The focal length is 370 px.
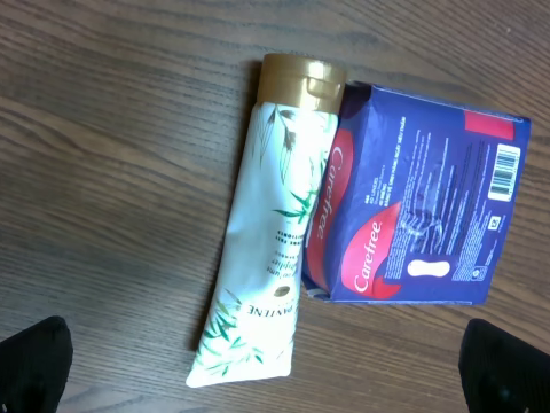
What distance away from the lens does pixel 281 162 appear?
19.6 centimetres

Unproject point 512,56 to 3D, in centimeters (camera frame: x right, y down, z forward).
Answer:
(17.4, -10.9, 27.7)

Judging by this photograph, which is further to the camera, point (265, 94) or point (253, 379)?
point (253, 379)

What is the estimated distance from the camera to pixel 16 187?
0.670ft

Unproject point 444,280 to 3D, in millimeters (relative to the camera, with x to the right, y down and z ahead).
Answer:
(103, 45, 229)

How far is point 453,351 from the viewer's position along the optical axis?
1.051ft

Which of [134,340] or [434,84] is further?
[434,84]

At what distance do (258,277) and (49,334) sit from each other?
0.139 meters

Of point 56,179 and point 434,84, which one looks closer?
point 56,179

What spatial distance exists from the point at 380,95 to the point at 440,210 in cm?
7.4

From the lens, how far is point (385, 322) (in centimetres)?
29.4

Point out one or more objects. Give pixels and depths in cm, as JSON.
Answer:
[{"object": "box", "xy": [414, 200], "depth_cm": 20.9}, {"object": "tube", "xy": [276, 264], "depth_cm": 20.9}]

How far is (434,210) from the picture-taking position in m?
0.214

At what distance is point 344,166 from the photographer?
0.202 metres

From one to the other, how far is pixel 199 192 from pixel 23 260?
11.2 centimetres

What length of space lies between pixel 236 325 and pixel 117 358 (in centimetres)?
8.9

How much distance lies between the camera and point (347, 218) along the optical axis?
0.203 metres

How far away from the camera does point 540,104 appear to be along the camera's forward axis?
0.293 metres
